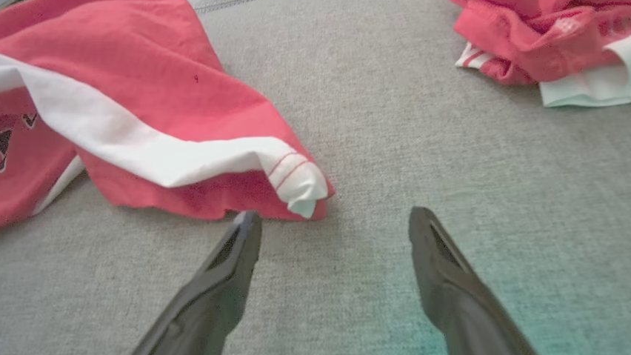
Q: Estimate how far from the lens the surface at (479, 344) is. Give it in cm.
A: 6.5 centimetres
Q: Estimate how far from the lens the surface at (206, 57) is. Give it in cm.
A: 20.0 centimetres
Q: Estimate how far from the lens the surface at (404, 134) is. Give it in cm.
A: 15.9 centimetres
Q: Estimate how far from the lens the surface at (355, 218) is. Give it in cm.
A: 13.7 centimetres
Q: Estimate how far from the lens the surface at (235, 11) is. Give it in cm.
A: 33.6 centimetres
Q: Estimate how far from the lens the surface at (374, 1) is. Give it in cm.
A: 26.6 centimetres
